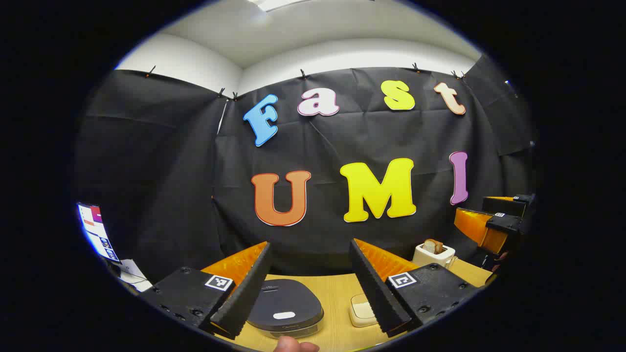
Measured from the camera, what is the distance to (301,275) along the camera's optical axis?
2.101 ft

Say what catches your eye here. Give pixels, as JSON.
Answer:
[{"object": "screen", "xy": [95, 232]}, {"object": "dark grey rice cooker", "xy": [286, 303]}]

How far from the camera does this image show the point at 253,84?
124.0cm

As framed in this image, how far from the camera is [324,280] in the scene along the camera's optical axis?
0.57m

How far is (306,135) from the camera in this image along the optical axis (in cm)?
71.8

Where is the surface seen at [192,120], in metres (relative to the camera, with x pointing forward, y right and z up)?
(0.659, -0.720, 0.391)

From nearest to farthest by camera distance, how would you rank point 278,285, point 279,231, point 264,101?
point 278,285, point 279,231, point 264,101

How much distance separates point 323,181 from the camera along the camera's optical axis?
0.67 meters

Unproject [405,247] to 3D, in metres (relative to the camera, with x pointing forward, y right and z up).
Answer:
(0.550, 0.432, -0.367)

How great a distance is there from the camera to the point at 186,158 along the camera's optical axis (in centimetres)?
64.0

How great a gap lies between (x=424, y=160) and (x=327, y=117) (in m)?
0.51

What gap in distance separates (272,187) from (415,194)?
65.9 cm

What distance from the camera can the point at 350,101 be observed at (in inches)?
26.56

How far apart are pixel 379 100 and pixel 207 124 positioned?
100.6 cm

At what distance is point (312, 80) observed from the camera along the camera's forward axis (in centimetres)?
75.0

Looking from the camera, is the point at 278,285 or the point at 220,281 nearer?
the point at 220,281

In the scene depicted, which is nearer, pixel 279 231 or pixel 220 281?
pixel 220 281

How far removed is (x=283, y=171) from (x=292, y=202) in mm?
171
